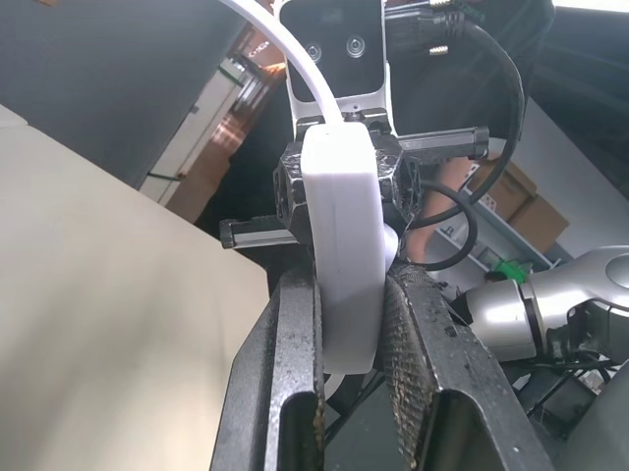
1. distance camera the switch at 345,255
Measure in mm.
The depth is 79 mm.
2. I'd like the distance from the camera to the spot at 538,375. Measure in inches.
It's about 11.8 in away.
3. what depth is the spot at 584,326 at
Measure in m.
About 0.285 m from the camera.
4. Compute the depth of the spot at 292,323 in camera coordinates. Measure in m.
That's 0.069 m.
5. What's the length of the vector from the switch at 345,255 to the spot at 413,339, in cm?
Somewhere around 2.1 cm.
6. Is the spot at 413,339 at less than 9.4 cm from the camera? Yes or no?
Yes
